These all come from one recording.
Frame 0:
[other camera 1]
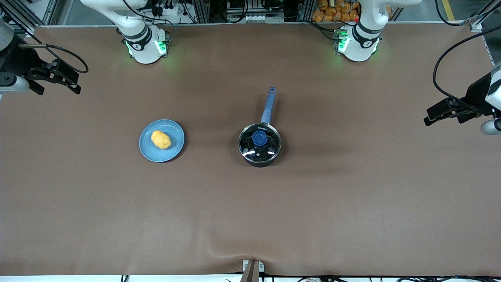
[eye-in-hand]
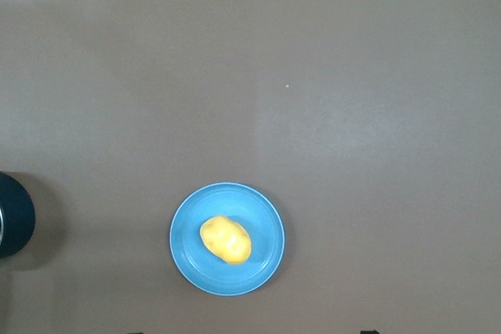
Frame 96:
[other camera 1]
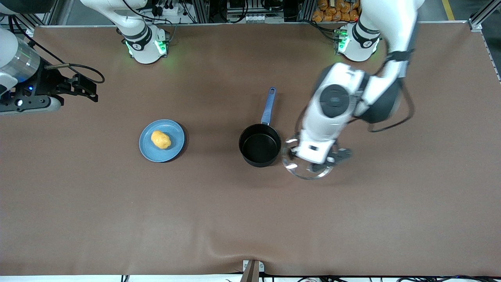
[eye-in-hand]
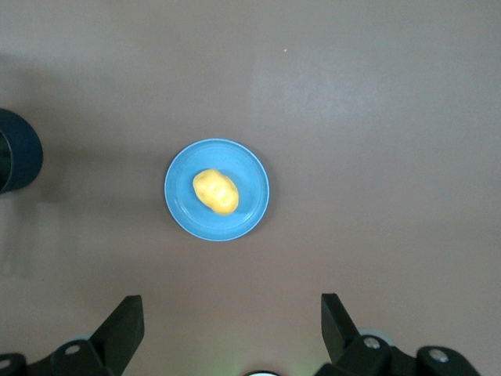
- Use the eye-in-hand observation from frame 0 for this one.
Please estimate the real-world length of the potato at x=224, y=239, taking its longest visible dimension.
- approx. 9.1 cm
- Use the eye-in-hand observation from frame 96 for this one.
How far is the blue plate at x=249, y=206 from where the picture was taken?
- approx. 58.2 cm
